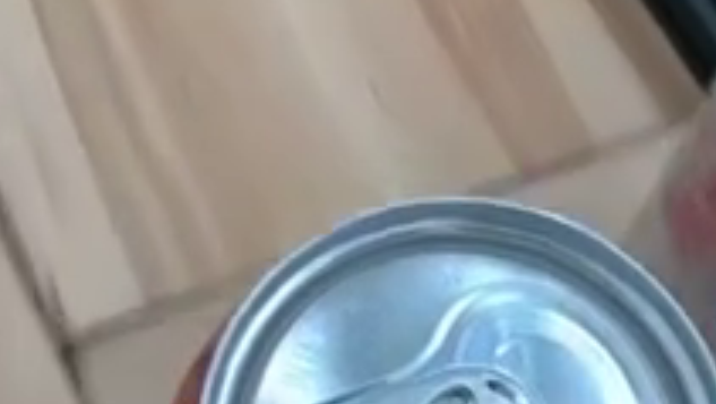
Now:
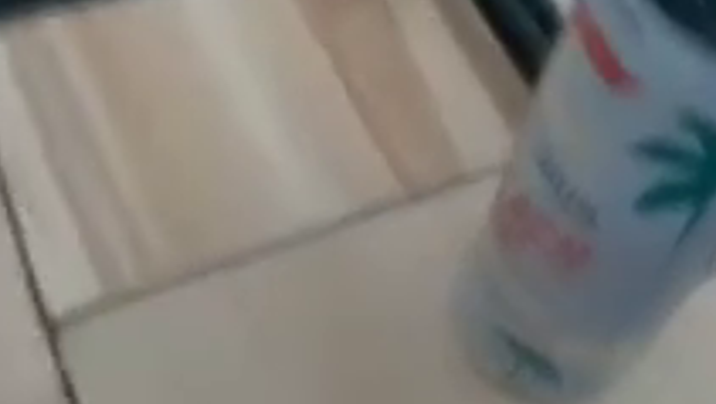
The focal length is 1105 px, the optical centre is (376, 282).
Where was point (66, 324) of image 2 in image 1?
[89, 340]
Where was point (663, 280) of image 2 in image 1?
out of view
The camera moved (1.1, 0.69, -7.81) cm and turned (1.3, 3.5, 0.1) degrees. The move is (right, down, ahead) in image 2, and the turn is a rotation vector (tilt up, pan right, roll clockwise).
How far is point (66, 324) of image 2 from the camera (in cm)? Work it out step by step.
Same point in image 1: (89, 340)
Lens distortion: small
With the camera's turn undone = (89, 340) rotated by (-1.3, -3.5, -0.1) degrees = (15, 367)
Shift in x = 15 - 66 = -51 px
Pixels from centre = 15 - 376 = -361 px
Depth = (focal length × move right - pixels from centre × move ahead) / shift = (1105 × 1.1 - (-361) × (-7.81)) / (-51) = (1215.5 - 2819.41) / (-51) = -1603.91 / (-51) = 31.4 cm
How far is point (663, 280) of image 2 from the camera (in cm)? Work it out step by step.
Same point in image 1: out of view, so can't triangulate
Estimated depth ≈ 25.3 cm
